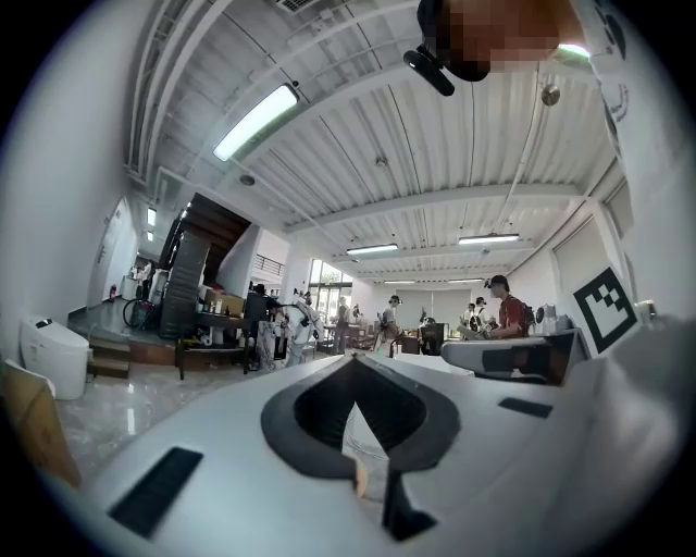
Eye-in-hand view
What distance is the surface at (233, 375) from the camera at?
1.79 m
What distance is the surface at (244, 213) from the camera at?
2.49 m
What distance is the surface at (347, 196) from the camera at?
2.38 m
